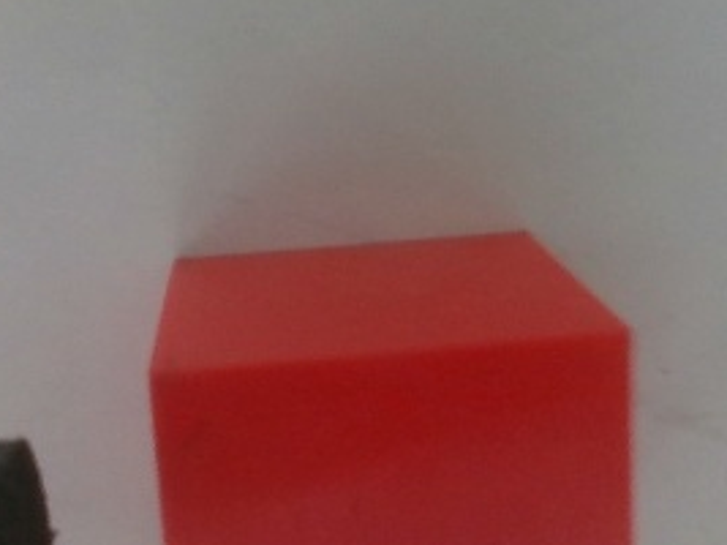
Q1. Estimate depth: pixel [121, 235]. Use millimeters.
A1. 169

Q2. Estimate depth: the red cube at [390, 456]. Use millimeters.
A2. 135

Q3. Estimate depth: pixel [698, 475]. Use millimeters.
A3. 182

Q4. Estimate depth: pixel [4, 173]. Use millimeters.
A4. 166

Q5. Estimate depth: pixel [366, 388]. Use millimeters.
A5. 133

Q6. Estimate depth: pixel [388, 505]. Use millimeters.
A6. 136

